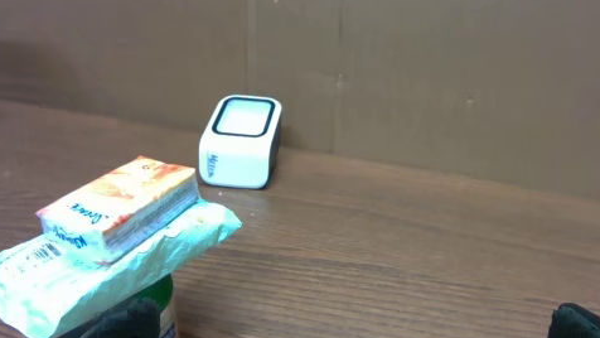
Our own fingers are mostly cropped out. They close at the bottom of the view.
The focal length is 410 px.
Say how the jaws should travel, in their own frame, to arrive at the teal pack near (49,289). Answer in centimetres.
It's 16 cm left, 7 cm down and 9 cm forward.
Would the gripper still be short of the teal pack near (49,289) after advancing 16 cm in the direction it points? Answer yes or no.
No.
